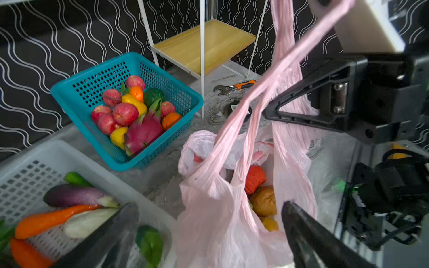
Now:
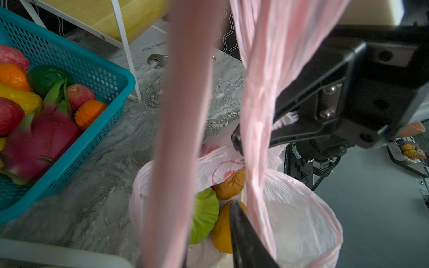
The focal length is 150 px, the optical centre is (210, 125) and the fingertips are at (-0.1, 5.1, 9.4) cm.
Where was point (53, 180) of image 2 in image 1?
[144, 156]
